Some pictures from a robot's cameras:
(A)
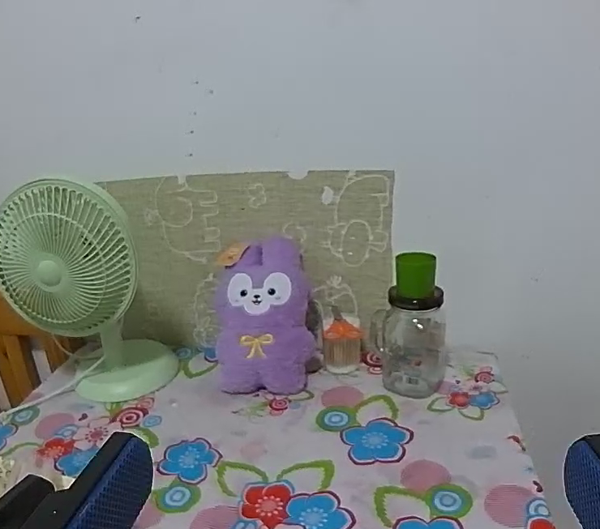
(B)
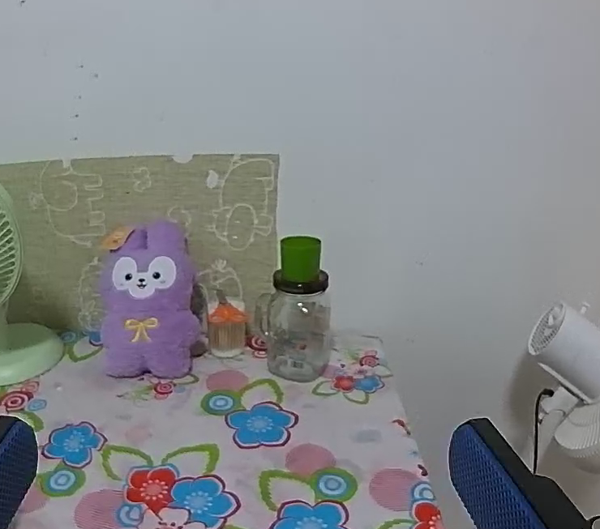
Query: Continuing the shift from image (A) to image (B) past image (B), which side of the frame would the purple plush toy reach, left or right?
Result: left
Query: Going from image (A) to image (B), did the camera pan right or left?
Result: right
